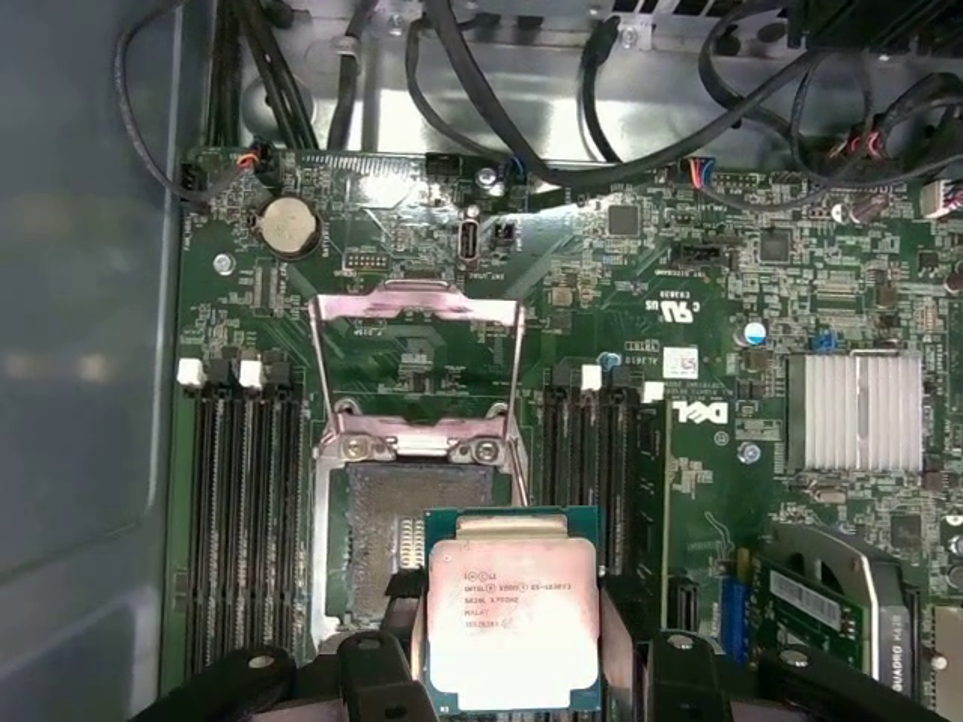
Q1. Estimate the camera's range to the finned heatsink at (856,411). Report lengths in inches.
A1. 8.5 in.

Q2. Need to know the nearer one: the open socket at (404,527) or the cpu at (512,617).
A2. The cpu.

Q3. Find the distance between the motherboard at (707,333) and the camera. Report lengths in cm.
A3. 22.3 cm.

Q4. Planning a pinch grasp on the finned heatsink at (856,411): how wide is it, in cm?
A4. 4.8 cm.

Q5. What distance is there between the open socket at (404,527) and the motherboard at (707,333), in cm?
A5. 13.3 cm.

